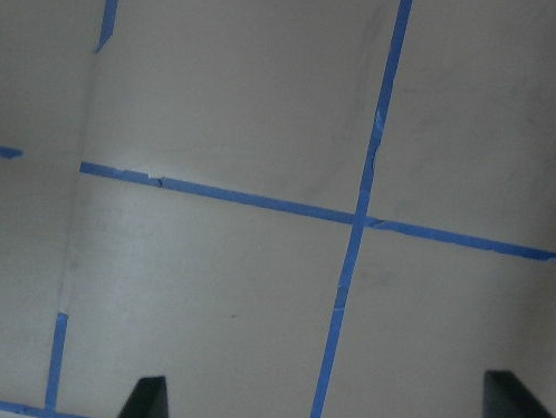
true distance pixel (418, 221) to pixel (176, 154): 22 cm.
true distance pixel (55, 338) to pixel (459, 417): 38 cm.
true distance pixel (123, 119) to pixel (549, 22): 37 cm.
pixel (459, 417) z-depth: 49 cm.
